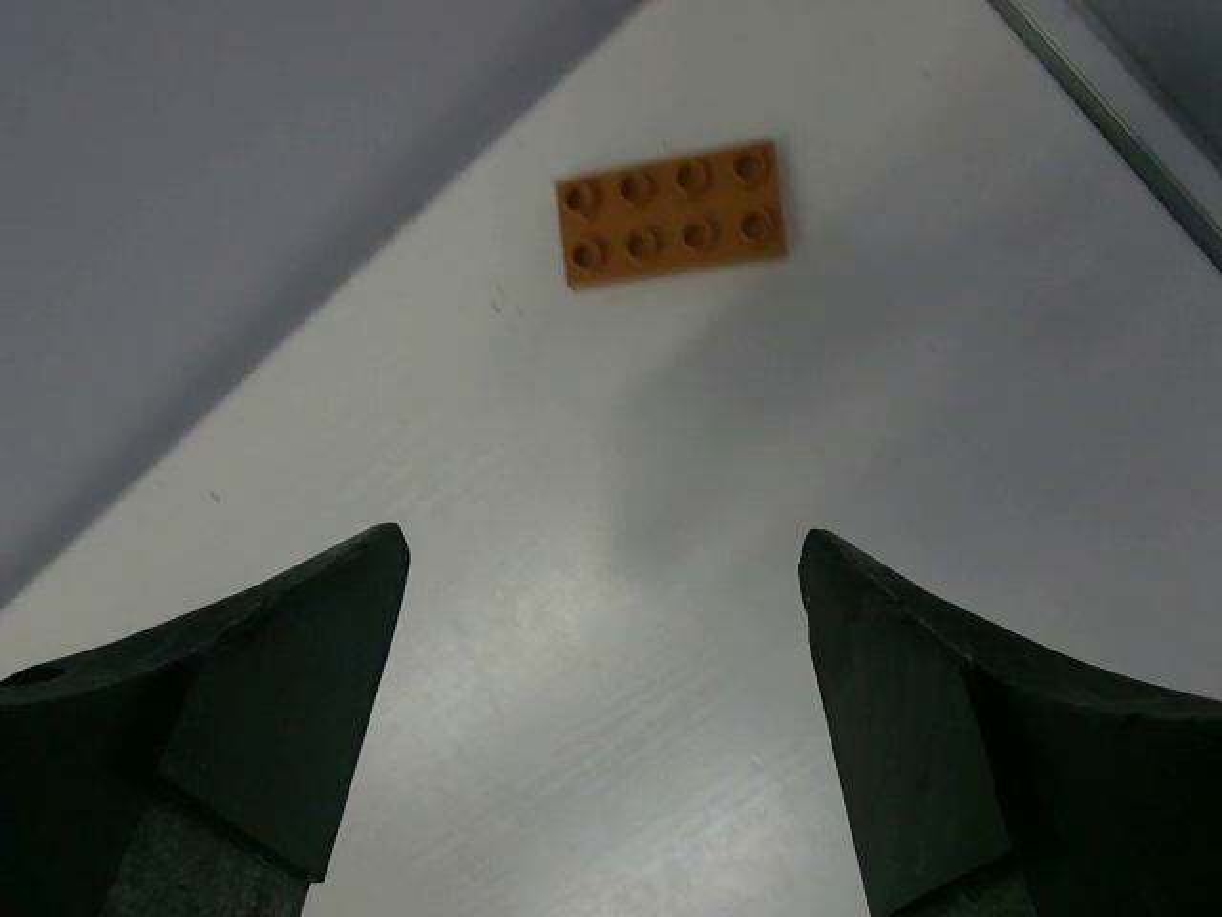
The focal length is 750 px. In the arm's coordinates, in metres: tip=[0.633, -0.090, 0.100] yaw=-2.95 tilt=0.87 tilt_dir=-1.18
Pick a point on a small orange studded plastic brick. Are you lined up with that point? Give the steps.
Small orange studded plastic brick: at (694, 211)
Where the gripper would land if it went straight down: (668, 509)
Gap right in the picture ≈ 0.010 m
Gap up in the picture ≈ 0.085 m
Picture right, in the arm's axes = (cos(yaw), sin(yaw)) = (cos(-2.95), sin(-2.95)) = (-0.982, -0.190)
Picture up, in the arm's axes = (-sin(yaw), cos(yaw)) = (0.190, -0.982)
Move = gap right · picture right + gap up · picture up = 0.010 · (-0.982, -0.190) + 0.085 · (0.190, -0.982) = (0.006, -0.085) m
New position = tip + move = (0.633, -0.090) + (0.006, -0.085) = (0.639, -0.175) m
Distance to move = √(0.006² + (-0.085)²) = 0.085 m
Lined up (within 0.02 m)? 0.085 ≥ 0.02, so no
